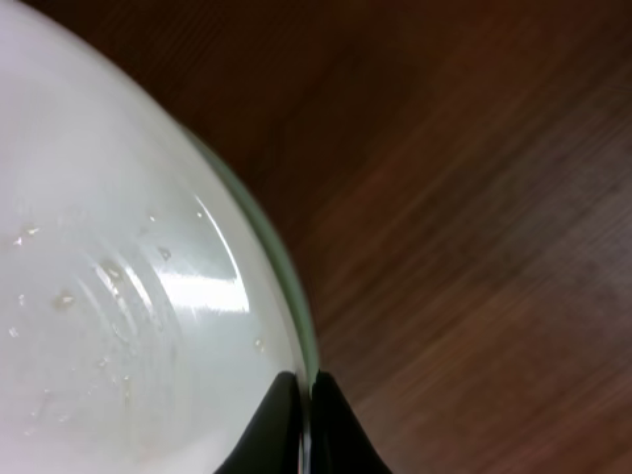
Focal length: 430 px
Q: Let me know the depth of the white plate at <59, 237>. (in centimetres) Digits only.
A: 12
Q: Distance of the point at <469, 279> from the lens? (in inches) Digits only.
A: 5
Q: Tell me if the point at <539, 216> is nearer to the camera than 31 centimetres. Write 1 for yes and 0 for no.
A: 1
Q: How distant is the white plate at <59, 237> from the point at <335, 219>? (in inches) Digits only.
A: 3
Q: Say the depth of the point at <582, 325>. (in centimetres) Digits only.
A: 14
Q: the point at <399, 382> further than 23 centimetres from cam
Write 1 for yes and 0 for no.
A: 0
